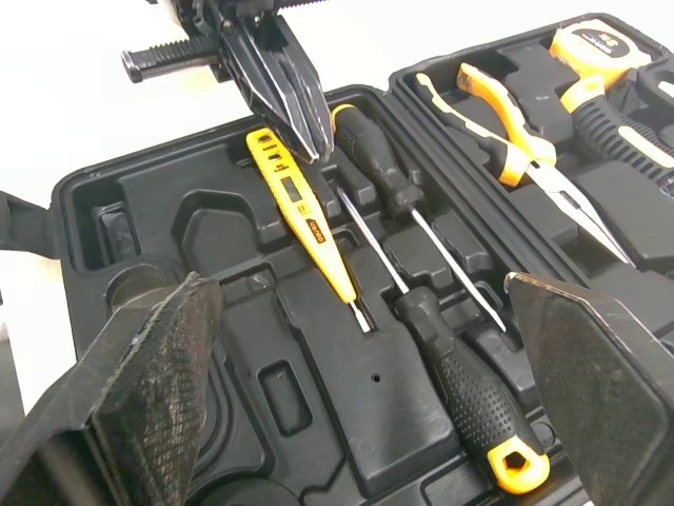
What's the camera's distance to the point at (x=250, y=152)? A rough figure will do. Close to 24 centimetres.
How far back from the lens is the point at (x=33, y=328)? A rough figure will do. Roughly 20 centimetres from the viewpoint.
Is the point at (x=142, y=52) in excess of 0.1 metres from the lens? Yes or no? yes
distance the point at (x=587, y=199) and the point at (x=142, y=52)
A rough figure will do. About 23 centimetres apart.
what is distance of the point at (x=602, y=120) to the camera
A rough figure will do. Estimated at 24 centimetres.
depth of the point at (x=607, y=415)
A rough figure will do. Close to 6 centimetres.
